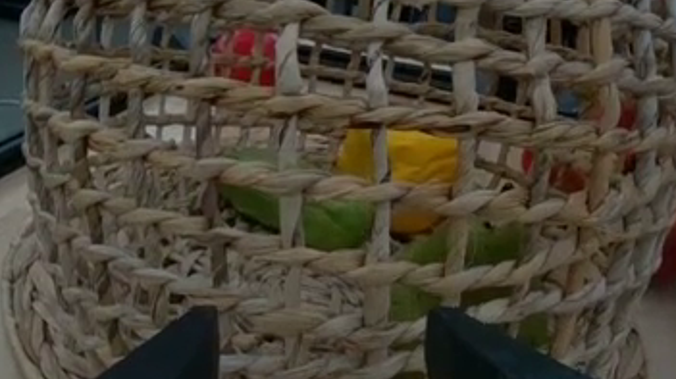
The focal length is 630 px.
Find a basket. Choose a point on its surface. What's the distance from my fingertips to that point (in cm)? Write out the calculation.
Where the fingertips would meet: pixel (332, 339), depth ≈ 11.0 cm
Basket: pixel (459, 193), depth ≈ 19.0 cm
Forward = object depth − fingertip depth = 19.0 − 11.0 = 8.0 cm
Right of the fingertips ≈ 4.6 cm
Down from the fingertips ≈ -3.0 cm
Straight-line distance = √(forward² + right² + down²) = √(8.0² + 4.6² + (-3.0)²) = 9.7 cm
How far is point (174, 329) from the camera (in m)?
0.094
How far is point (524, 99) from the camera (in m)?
0.200
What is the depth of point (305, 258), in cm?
19.2
